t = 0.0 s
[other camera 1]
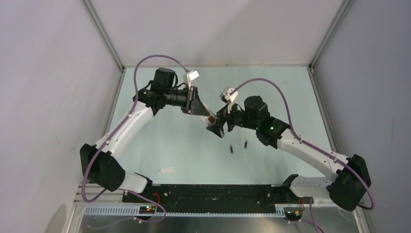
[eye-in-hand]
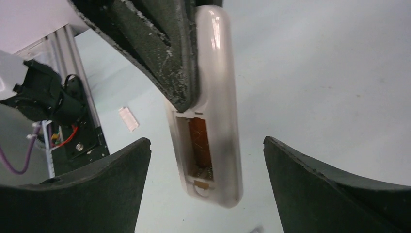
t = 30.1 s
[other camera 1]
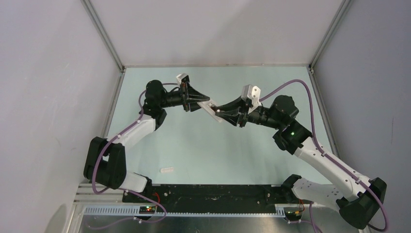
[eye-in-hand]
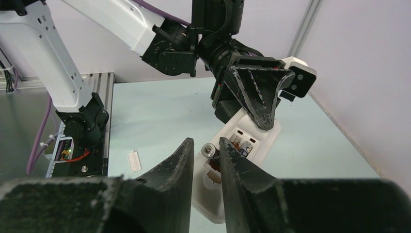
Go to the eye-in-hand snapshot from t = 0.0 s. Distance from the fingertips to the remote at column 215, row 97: 5 cm.
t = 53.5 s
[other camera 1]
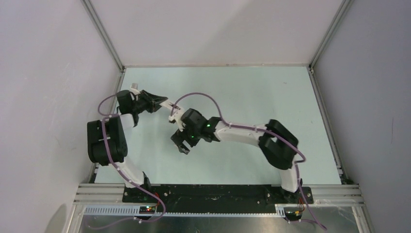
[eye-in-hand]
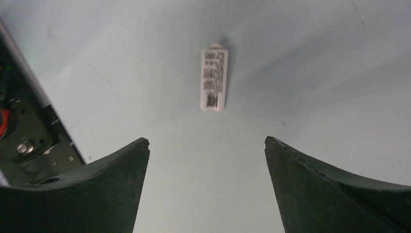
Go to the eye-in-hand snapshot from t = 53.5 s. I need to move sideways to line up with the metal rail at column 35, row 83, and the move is 20 cm to the left.
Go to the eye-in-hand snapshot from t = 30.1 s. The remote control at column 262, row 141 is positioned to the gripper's right.
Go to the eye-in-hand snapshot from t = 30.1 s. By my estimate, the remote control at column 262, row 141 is 19 cm from the camera.
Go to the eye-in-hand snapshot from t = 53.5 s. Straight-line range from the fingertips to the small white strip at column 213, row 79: 7 cm.
